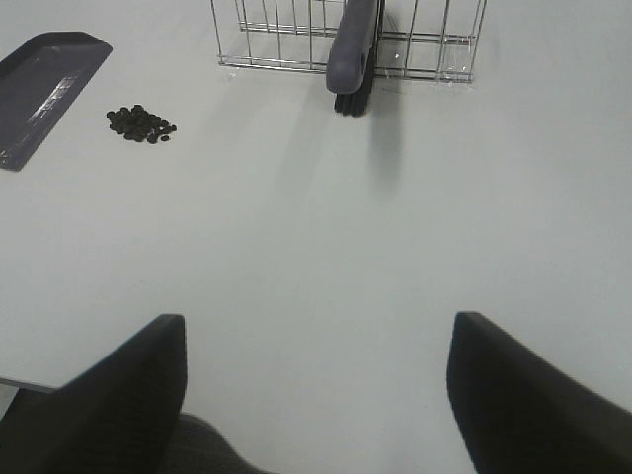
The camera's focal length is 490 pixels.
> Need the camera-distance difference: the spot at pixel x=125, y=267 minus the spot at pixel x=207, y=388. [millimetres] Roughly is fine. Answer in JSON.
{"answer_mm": 65}
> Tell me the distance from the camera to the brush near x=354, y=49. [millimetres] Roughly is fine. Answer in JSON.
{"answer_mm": 363}
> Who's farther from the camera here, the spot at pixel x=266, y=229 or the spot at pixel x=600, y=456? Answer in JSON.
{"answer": "spot at pixel x=266, y=229"}
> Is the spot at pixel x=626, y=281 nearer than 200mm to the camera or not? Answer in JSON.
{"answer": false}
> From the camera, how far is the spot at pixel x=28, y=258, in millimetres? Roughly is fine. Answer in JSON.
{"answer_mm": 422}
